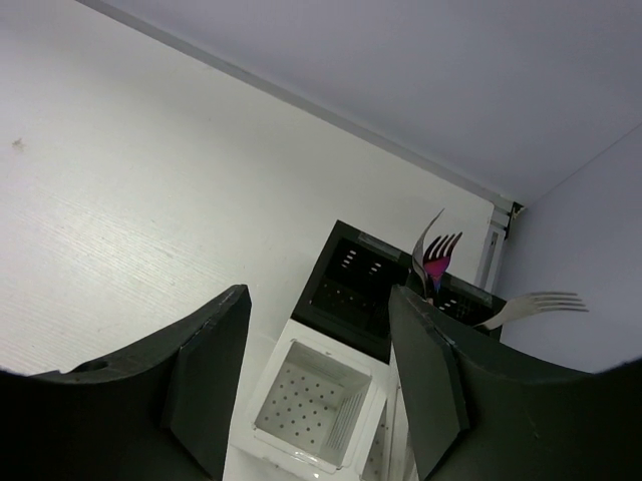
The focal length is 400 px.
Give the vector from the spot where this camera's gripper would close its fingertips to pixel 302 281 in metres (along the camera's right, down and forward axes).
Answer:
(-0.019, 0.032, 0.348)

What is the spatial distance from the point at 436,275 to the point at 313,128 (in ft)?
1.069

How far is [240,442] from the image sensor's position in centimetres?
29.7

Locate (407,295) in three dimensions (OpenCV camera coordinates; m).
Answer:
(0.029, 0.018, 0.126)

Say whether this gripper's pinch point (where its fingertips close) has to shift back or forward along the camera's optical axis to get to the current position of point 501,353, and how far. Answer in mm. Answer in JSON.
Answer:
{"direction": "back", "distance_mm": 69}

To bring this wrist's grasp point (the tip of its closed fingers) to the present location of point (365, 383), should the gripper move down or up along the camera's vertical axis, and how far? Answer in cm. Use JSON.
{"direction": "down", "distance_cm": 10.6}

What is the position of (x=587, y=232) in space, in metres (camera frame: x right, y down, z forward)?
(0.314, -0.007, 0.456)

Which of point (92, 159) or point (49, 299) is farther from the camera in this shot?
point (92, 159)

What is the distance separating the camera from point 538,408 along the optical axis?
48mm

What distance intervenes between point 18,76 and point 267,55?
346 millimetres

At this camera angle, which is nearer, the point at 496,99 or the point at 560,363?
the point at 560,363

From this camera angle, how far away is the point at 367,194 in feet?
1.870

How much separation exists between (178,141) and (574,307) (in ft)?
1.647

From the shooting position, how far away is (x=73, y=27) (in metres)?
0.594

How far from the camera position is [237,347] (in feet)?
0.431

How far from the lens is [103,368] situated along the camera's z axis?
0.234 ft

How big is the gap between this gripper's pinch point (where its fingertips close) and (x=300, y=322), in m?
0.208

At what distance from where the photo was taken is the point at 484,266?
0.572m

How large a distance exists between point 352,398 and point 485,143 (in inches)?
15.88

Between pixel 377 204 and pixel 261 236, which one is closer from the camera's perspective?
pixel 261 236

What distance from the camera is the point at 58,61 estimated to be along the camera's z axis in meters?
0.563

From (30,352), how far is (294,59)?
0.498 metres

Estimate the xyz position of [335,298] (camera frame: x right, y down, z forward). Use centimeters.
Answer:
(2.1, 7.0, 46.7)

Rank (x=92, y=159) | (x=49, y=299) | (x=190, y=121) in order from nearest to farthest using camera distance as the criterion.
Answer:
(x=49, y=299)
(x=92, y=159)
(x=190, y=121)

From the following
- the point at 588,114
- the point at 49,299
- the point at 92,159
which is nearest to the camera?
the point at 49,299

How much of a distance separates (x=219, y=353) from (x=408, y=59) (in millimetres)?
500

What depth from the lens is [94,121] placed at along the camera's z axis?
0.533 m
